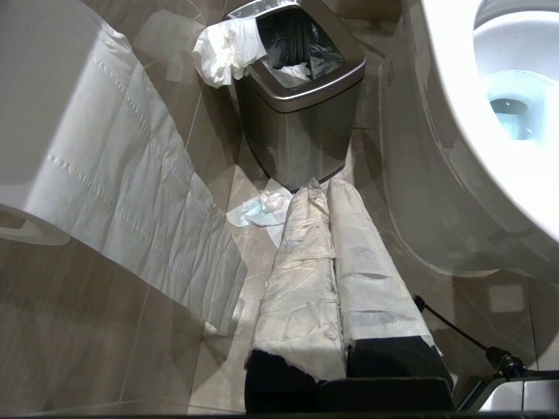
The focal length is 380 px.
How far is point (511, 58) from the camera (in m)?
0.585
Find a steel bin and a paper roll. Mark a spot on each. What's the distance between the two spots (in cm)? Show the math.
Steel bin: at (300, 110), depth ≈ 58.8 cm
Paper roll: at (2, 116), depth ≈ 14.9 cm
Difference across the image ≈ 17.6 cm
Depth difference = 58.8 − 14.9 = 43.9 cm
Straight-line distance = √(difference across the image² + depth difference²) = √(17.6² + 43.9²) = 47.3 cm
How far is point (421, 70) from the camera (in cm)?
45.4
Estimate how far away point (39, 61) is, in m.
0.160
